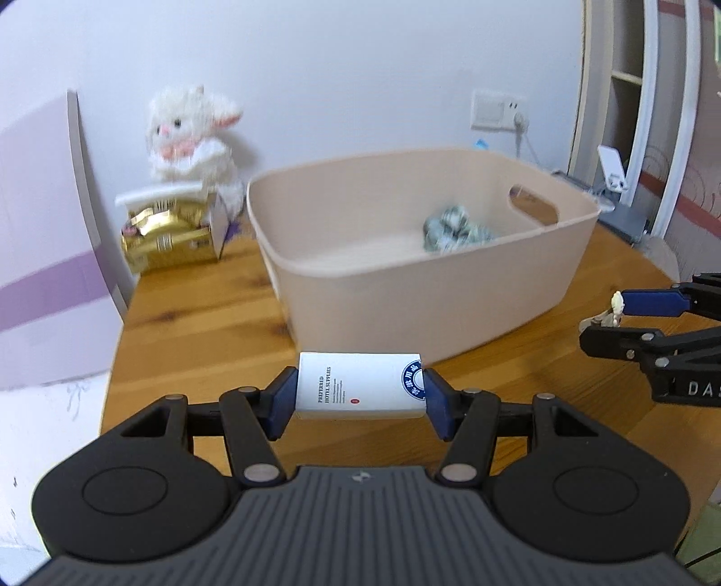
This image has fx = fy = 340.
Query: Locate a white plush lamb with one point.
Result: x=192, y=135
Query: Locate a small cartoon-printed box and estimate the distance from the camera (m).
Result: No small cartoon-printed box in view, so I can't say.
Query: At what distance from the camera does the surface at x=488, y=446 appear?
Result: 0.069m
Query: Where in the image do you see the beige plastic tub, and how far from the camera (in m)?
Result: x=450, y=288, 0.192m
